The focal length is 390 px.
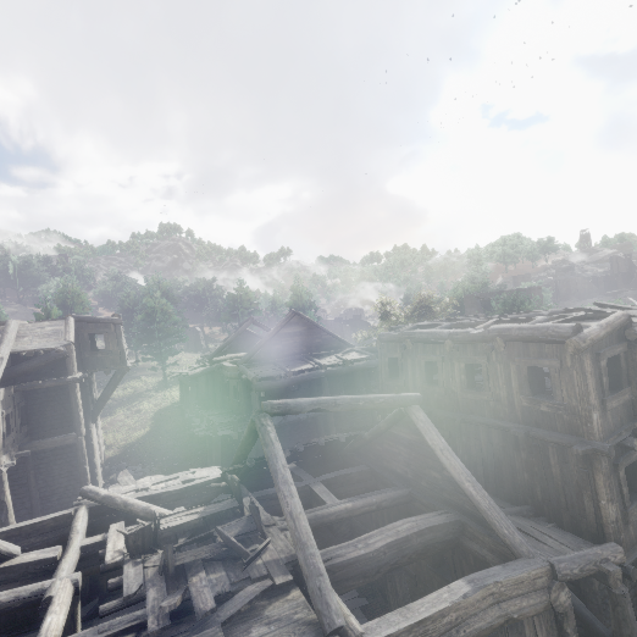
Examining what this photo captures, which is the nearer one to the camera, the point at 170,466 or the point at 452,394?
the point at 452,394

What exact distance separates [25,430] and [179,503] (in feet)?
34.3

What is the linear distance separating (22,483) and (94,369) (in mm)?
6207

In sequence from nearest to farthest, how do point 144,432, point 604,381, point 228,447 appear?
point 604,381 < point 228,447 < point 144,432

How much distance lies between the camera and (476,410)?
1321 cm

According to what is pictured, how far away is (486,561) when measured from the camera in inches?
372

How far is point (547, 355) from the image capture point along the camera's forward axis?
35.4 feet

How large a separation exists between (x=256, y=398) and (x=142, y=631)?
1485 centimetres

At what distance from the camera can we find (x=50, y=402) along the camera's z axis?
2018cm

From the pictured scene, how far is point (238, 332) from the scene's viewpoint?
111 feet

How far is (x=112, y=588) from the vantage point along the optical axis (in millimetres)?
8554

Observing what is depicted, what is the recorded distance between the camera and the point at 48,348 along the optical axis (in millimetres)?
18129

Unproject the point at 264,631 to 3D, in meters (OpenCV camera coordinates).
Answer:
(-0.97, 5.60, 7.11)

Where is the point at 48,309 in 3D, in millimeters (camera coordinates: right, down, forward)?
(-18902, -605, 27285)

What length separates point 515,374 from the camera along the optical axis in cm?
1173

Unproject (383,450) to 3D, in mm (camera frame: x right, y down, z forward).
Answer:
(2268, 4622, 13700)

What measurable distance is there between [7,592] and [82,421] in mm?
11397

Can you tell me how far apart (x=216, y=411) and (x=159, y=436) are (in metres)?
4.72

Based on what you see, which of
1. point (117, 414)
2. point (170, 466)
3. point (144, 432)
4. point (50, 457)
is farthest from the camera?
point (117, 414)

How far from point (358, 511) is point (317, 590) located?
14.2 ft

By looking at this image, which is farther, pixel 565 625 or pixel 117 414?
pixel 117 414

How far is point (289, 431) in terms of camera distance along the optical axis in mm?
25037
